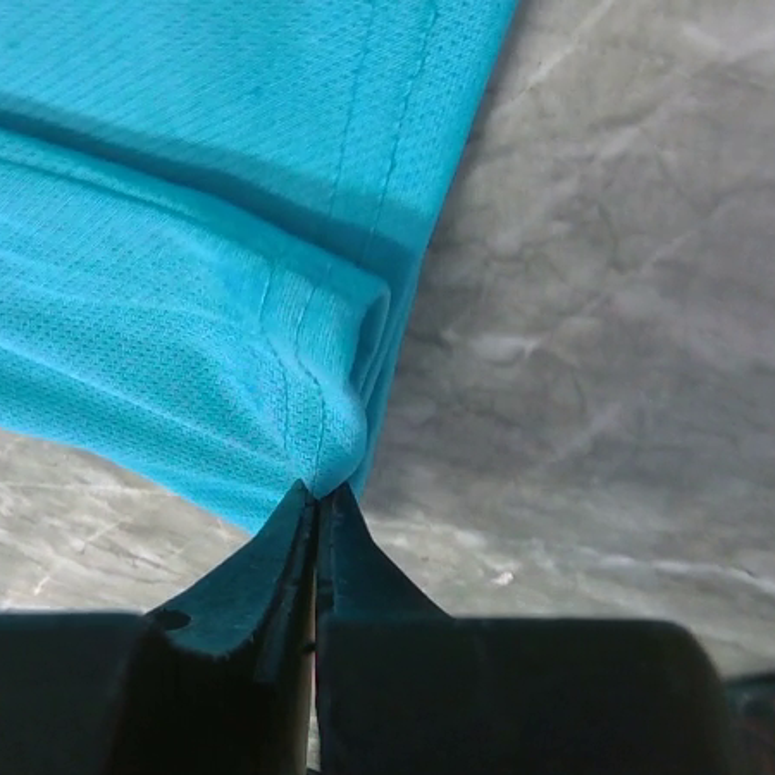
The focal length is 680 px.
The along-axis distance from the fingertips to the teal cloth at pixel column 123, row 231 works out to 2.0 centimeters.
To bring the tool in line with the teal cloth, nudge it left.
